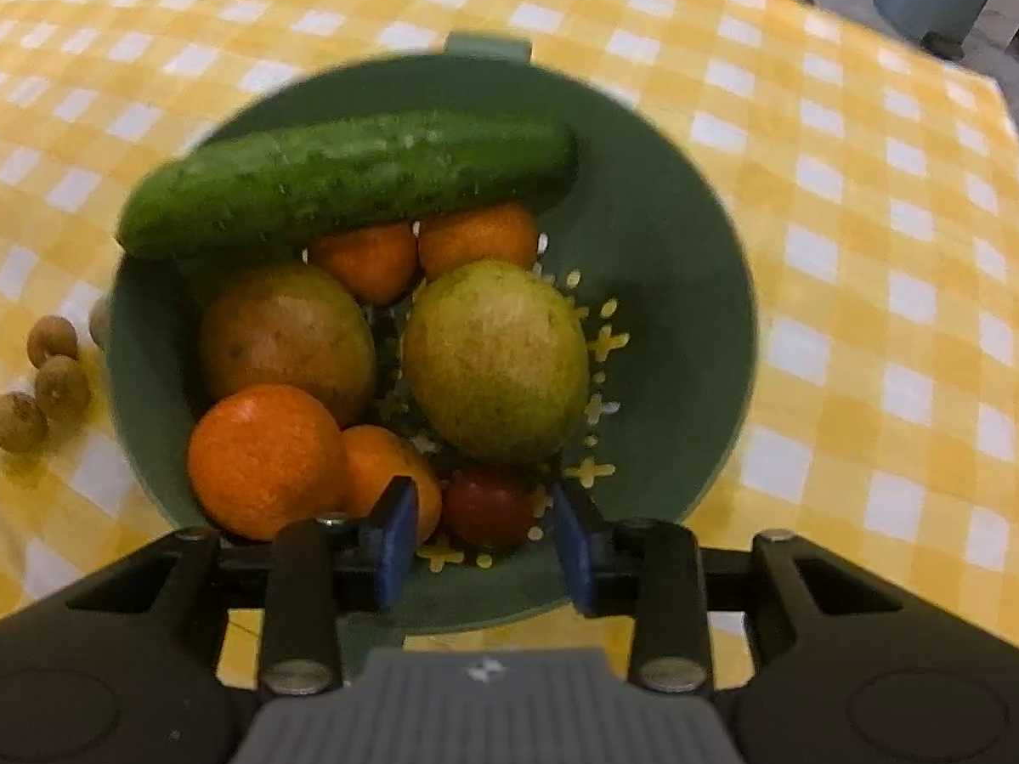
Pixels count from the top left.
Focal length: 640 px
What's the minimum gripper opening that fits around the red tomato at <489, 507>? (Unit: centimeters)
Around 3.0 cm across.

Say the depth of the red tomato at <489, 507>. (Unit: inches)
It's roughly 7.7 in from the lens.

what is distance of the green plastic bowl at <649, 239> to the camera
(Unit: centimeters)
Close to 22.1 cm.

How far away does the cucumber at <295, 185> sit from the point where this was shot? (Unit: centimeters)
Around 18.0 cm.

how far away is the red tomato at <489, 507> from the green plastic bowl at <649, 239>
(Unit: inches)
I get 4.3 in.

